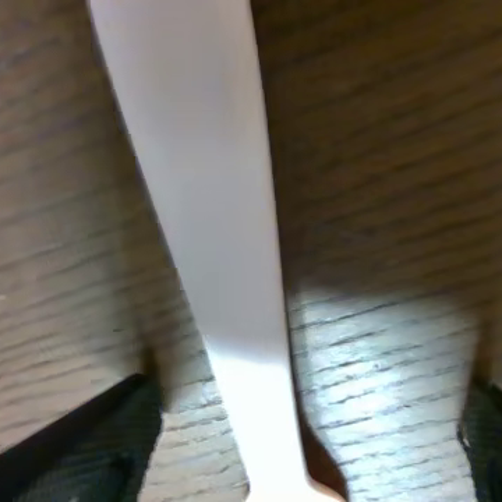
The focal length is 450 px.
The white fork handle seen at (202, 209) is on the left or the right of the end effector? left
